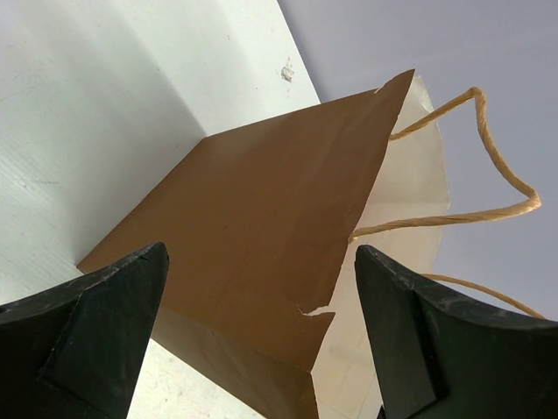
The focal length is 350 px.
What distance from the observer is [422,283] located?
0.098 metres

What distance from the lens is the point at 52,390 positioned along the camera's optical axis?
0.073m

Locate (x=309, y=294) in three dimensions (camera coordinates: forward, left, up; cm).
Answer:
(17.6, -1.6, -4.3)

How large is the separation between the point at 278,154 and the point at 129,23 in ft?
0.729

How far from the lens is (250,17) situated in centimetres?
48.2

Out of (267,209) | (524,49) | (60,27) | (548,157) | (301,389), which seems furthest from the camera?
(548,157)

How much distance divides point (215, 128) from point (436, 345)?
0.409m

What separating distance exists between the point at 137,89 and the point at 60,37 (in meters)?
0.078

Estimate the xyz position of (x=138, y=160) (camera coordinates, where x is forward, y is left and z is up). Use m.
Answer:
(0.367, 0.151, 0.052)

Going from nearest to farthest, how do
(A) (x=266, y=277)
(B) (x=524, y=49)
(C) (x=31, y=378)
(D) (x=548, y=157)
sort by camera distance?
(C) (x=31, y=378) < (A) (x=266, y=277) < (B) (x=524, y=49) < (D) (x=548, y=157)

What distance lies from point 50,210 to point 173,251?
0.136 meters

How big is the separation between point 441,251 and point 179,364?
23.35 inches

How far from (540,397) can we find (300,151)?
0.236 metres

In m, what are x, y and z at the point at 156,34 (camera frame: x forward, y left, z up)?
(0.376, 0.136, 0.193)

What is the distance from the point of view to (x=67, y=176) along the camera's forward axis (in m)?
0.316

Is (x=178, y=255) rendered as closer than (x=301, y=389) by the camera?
No

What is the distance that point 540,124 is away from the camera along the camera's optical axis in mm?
473

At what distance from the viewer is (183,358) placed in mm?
254

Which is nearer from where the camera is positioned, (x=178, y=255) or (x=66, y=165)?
(x=178, y=255)

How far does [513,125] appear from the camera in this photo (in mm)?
492

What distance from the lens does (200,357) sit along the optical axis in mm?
228

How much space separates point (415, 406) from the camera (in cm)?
8.8

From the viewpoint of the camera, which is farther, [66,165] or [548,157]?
[548,157]
